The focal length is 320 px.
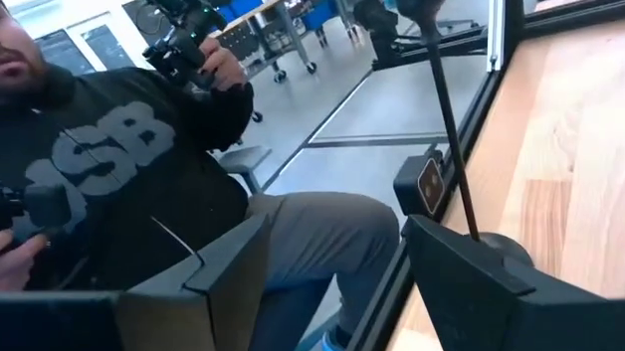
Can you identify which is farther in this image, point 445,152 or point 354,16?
point 354,16

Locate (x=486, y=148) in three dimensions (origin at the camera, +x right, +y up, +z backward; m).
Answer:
(0.202, 0.031, -0.375)

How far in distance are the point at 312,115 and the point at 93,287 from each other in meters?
2.64

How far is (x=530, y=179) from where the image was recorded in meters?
0.31

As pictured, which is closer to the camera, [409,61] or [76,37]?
[409,61]

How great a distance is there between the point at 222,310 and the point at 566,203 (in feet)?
1.03

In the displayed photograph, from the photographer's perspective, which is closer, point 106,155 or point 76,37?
point 106,155

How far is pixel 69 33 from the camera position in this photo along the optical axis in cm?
387.9

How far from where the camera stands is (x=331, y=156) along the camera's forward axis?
218.0cm

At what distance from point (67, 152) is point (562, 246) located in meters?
0.56

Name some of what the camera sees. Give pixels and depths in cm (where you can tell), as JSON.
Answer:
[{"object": "black stem", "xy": [452, 145], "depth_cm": 19.7}, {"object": "seated person", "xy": [133, 166]}]

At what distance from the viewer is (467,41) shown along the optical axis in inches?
23.83

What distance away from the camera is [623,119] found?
0.32m

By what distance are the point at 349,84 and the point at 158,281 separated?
328.3 centimetres

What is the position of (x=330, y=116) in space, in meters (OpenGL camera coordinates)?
(0.157, 0.499, -2.741)

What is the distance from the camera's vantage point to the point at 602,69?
39.4 cm

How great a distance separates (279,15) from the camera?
384.0 centimetres

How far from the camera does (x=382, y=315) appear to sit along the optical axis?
26.0 centimetres
